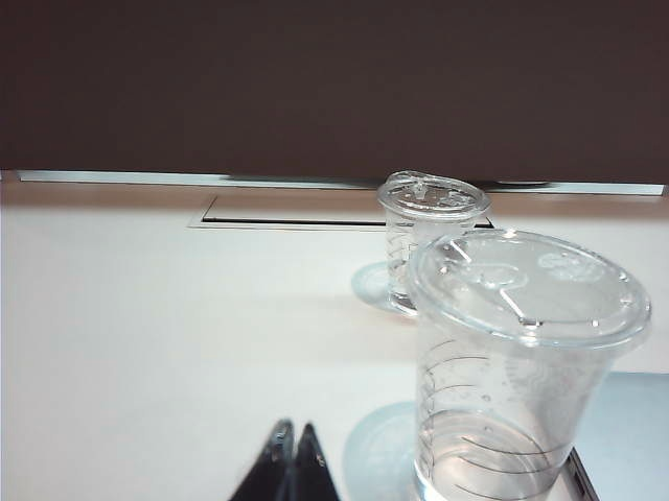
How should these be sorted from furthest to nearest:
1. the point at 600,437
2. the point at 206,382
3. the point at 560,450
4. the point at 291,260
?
the point at 291,260, the point at 206,382, the point at 600,437, the point at 560,450

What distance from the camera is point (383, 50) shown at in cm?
62.3

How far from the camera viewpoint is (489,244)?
0.21 meters

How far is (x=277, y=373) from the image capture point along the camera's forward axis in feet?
1.18

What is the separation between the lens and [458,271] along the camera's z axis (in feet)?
0.64

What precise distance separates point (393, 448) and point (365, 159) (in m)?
0.48

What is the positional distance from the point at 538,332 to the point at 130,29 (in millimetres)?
645

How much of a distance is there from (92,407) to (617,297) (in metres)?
0.32

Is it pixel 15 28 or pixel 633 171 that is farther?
pixel 633 171

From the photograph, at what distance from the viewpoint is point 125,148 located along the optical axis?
698 mm

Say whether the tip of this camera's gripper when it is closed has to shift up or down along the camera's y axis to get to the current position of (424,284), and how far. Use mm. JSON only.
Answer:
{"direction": "up", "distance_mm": 25}

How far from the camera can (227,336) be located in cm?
40.0

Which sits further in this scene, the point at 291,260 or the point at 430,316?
the point at 291,260

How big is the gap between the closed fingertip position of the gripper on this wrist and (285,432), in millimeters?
231

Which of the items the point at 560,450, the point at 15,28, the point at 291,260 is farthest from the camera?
the point at 15,28

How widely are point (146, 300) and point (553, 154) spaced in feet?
1.91

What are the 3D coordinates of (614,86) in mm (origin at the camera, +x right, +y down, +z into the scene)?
(365, -224, 644)

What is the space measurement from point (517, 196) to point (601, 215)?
0.389 feet

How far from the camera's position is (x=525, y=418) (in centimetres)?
19.1

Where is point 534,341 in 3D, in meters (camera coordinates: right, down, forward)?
(0.066, 0.031, 0.164)

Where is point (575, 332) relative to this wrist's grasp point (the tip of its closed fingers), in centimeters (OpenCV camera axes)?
(9.1, -0.9, 7.3)

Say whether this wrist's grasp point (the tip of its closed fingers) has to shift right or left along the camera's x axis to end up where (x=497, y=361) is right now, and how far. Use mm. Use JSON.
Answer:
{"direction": "right", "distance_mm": 66}

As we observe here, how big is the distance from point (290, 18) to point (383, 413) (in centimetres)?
50.3

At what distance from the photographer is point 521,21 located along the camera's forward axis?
60.3 centimetres

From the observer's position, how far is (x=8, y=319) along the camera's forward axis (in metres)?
0.41

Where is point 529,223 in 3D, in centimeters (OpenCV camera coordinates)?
(24.9, -3.7, 63.7)
